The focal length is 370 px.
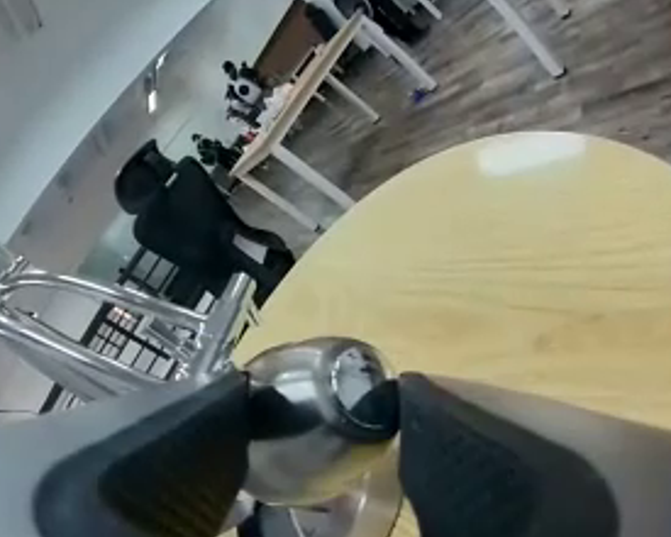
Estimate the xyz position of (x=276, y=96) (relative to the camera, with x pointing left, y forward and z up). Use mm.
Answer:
(362, 2093, 1061)

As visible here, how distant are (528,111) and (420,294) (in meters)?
1.506

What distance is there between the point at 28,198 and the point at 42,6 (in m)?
2.206

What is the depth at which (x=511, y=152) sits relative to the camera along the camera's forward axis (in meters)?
0.284

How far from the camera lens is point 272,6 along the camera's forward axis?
4.850 m

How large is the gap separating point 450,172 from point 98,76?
4519 mm

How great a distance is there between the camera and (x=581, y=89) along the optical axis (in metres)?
1.172

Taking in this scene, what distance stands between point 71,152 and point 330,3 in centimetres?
395.0

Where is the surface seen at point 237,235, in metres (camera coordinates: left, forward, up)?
(0.420, 1.548, 0.135)

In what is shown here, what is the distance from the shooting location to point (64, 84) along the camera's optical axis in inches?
123.56

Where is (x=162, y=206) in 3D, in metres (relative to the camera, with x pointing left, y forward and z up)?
(0.643, 1.266, 0.216)

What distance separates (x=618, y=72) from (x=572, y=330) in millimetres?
1452

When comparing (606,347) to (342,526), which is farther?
(342,526)

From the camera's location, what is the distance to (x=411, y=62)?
7.246ft

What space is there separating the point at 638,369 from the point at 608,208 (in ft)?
0.311

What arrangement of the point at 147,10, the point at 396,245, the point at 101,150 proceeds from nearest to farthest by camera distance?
the point at 396,245 < the point at 147,10 < the point at 101,150

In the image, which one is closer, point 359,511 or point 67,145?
point 359,511

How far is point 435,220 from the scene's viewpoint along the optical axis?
327mm

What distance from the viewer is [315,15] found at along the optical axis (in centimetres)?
446.4

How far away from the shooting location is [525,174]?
258mm

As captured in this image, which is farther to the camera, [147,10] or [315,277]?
[147,10]

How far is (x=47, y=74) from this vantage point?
301.8 cm

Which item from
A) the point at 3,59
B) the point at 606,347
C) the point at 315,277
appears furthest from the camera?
the point at 3,59
